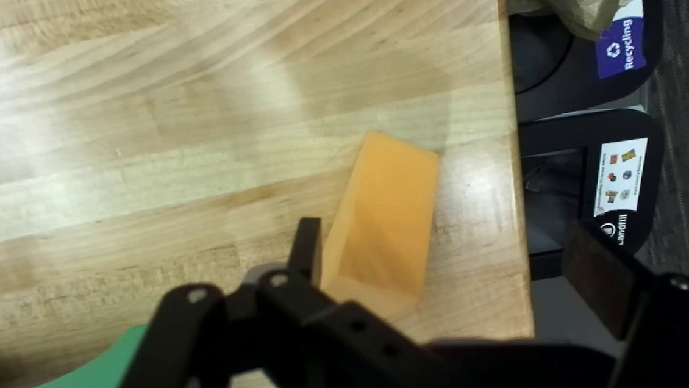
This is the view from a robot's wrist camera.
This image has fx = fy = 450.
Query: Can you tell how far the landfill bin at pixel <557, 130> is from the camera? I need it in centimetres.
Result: 71.3cm
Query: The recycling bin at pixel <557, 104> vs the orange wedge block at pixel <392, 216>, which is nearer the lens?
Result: the orange wedge block
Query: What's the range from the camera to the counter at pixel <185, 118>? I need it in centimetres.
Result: 21.2cm
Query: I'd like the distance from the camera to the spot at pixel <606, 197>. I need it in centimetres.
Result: 75.8cm
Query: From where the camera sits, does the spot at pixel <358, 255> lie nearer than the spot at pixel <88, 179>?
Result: yes
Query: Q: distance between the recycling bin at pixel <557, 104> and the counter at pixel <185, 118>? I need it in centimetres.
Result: 65.3cm
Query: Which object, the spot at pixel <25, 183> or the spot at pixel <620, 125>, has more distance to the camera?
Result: the spot at pixel <620, 125>
